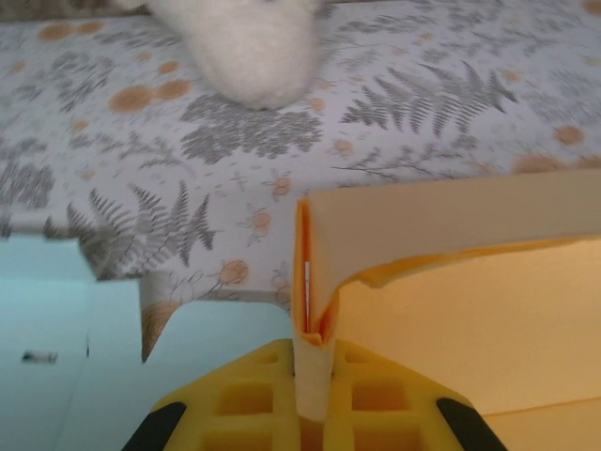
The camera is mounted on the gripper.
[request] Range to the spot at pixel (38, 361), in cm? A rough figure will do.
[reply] 22cm
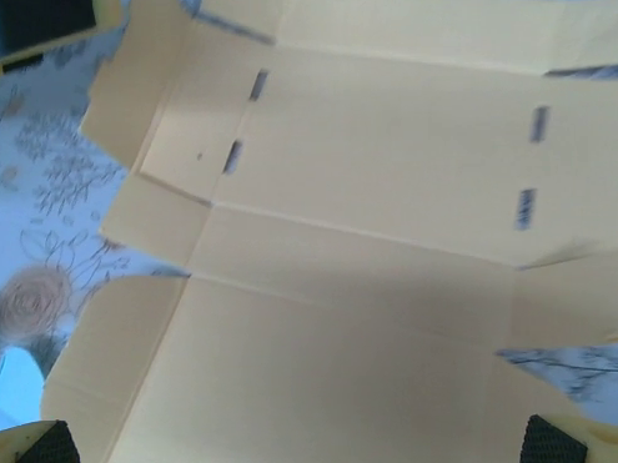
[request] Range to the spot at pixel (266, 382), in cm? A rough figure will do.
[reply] 20cm
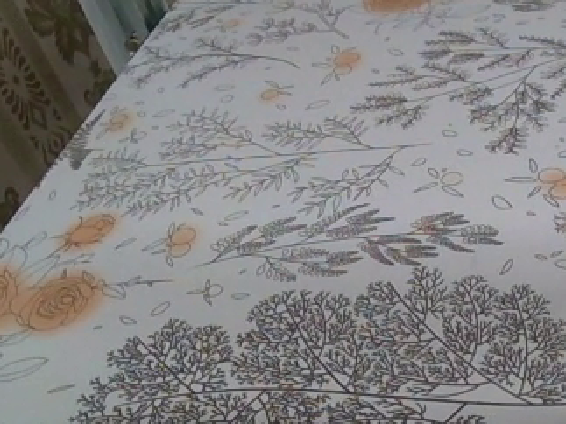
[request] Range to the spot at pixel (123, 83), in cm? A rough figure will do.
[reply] 39cm
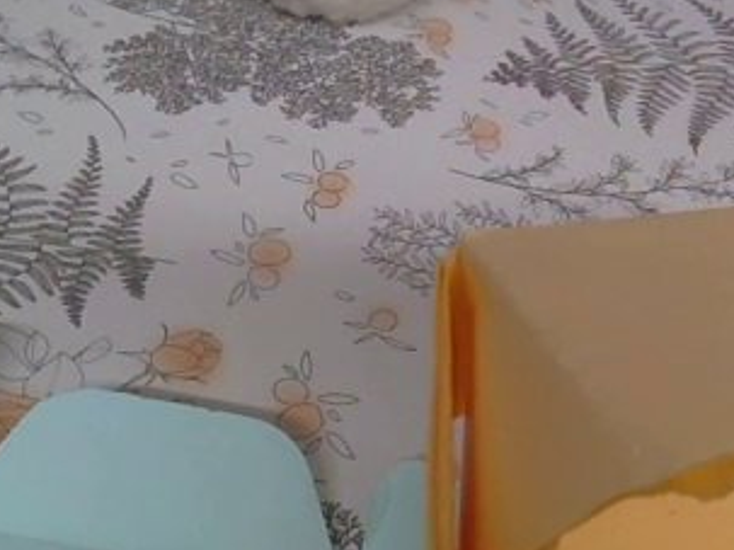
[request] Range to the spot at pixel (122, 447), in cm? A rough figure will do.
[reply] 23cm
